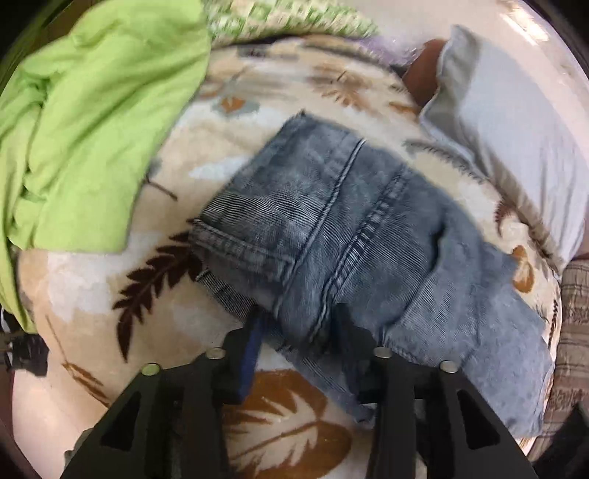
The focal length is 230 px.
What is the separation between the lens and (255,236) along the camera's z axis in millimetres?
114

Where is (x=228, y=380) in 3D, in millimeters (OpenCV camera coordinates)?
(-26, 49, 68)

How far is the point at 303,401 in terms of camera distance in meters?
0.107

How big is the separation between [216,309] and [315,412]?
8.6 cm

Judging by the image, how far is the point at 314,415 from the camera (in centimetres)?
10.3

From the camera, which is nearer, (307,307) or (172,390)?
(172,390)

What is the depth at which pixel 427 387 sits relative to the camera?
0.210 ft

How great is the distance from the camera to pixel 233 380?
0.224 ft

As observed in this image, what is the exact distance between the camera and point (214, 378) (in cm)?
6.7

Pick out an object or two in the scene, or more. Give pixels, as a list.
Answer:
- green garment (85,140)
- leaf-print blanket (122,294)
- folded jeans (342,235)
- grey pillow (515,140)

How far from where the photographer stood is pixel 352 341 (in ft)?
0.282

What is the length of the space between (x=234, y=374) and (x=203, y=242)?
0.073 meters

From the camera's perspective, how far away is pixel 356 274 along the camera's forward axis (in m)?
0.117

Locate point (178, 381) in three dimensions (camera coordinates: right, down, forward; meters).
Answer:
(-0.043, 0.049, 0.061)

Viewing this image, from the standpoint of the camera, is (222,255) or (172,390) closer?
(172,390)

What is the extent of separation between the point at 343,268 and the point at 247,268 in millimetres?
49

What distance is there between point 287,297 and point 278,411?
0.230 ft
